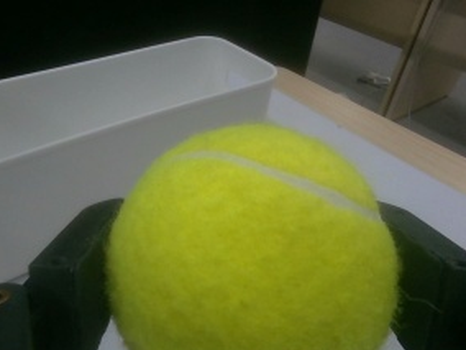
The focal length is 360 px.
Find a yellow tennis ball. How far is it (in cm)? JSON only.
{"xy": [251, 265], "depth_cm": 6.1}
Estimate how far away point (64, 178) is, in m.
0.206
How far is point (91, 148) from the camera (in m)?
0.205
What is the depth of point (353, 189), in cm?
7.1
